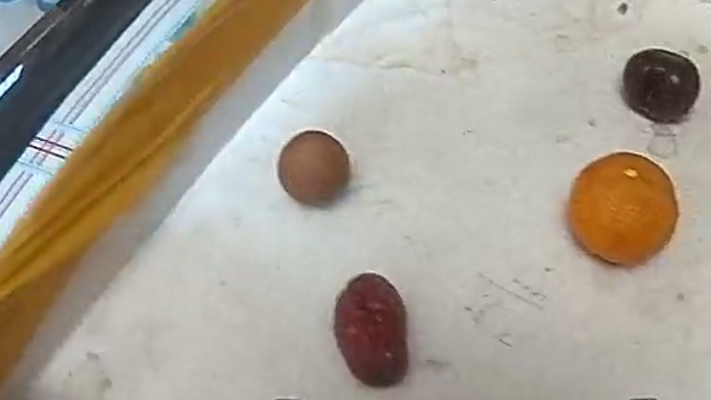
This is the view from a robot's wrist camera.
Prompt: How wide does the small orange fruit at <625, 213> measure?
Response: 31 millimetres

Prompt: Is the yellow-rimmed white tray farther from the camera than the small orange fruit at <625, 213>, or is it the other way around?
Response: Farther: the yellow-rimmed white tray

